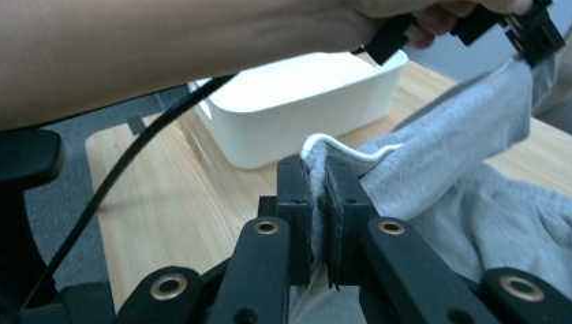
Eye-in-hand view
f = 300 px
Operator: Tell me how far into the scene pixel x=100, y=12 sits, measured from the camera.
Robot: 14.5 cm
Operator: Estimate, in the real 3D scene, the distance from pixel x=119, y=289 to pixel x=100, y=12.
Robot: 23.3 cm
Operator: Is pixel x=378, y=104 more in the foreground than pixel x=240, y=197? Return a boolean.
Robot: False
